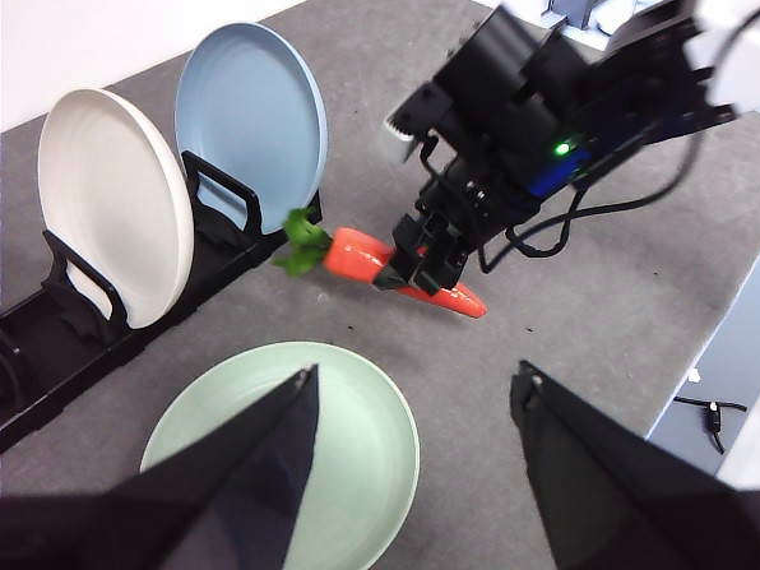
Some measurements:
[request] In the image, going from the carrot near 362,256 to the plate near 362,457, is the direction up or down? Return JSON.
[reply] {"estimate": "down"}
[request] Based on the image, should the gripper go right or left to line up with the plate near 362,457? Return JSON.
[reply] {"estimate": "left"}
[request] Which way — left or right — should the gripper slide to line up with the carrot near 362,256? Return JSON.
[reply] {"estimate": "left"}
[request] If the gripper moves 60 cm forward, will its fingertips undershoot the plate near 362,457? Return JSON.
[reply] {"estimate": false}
